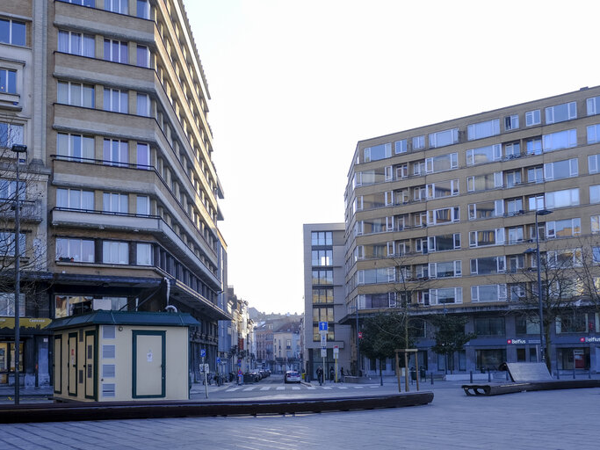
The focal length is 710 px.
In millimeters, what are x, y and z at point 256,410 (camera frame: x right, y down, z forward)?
(-1065, 4569, 17609)

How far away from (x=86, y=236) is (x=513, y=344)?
136 ft

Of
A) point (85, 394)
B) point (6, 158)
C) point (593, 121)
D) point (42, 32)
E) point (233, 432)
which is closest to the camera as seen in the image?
point (233, 432)

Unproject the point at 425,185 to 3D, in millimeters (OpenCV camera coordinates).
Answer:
(12840, -3998, 73179)

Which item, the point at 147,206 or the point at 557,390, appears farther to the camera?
the point at 147,206

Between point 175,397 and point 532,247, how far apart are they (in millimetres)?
49520

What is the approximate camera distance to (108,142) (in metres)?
45.1

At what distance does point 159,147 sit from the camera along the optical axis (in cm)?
4756

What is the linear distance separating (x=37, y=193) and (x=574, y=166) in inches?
1781

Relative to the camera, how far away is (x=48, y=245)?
41.0 m

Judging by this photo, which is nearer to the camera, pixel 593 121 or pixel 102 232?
pixel 102 232

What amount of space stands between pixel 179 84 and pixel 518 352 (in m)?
39.2

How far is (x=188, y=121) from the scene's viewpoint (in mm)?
63613

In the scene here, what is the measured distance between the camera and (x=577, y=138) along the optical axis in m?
63.3

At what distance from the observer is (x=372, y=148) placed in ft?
257

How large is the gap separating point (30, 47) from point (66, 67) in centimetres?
237

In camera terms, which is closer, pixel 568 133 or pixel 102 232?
pixel 102 232

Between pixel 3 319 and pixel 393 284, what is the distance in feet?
139

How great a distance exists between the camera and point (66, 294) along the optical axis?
4415 centimetres

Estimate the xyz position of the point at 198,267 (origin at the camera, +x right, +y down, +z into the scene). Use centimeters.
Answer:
(-926, 387, 6466)

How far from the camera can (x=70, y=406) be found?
16112 millimetres

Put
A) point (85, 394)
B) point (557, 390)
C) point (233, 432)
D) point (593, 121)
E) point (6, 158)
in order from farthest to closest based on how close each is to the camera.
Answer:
point (593, 121) → point (557, 390) → point (6, 158) → point (85, 394) → point (233, 432)

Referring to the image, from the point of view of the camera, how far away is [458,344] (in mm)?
60311
